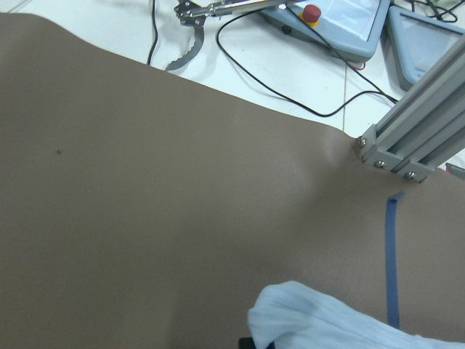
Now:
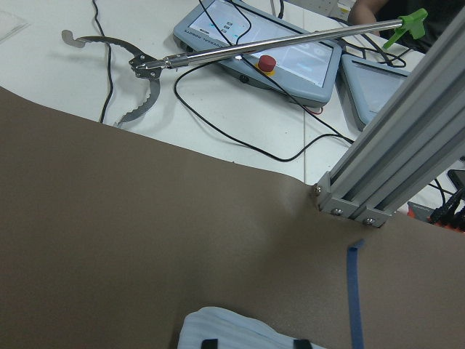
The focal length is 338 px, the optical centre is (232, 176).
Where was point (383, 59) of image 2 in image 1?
[433, 13]
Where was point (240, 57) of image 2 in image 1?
[284, 6]
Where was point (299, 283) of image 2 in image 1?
[340, 227]
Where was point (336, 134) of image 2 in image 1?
[377, 91]
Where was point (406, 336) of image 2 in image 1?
[438, 282]
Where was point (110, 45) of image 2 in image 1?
out of view
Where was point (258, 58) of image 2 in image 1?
[302, 8]
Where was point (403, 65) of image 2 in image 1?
[454, 19]
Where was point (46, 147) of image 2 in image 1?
[107, 89]
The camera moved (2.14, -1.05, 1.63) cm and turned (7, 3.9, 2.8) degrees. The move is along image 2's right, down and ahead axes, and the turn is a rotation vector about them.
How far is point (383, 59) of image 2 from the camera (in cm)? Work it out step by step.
Same point in image 1: (433, 13)
Lens distortion: small
Corrected for the turn = (433, 13) rotated by (-7, -3.9, -2.8) degrees = (388, 58)
Shift in x = 388 - 383 = 5 px, too small to triangulate
Depth by eye ≈ 80.2 cm
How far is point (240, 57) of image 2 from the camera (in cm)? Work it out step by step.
Same point in image 1: (284, 6)
Lens distortion: small
Corrected for the turn = (284, 6) rotated by (-7, -3.9, -2.8) degrees = (252, 54)
Shift in x = 252 - 240 = 12 px
Pixels from centre = 252 - 232 = 20 px
Depth = (focal length · move right - pixels from centre · move ahead) / shift = (338 · 2.14 - 20 · 1.63) / 12 = (723.32 - 32.6) / 12 = 690.72 / 12 = 57.6 cm
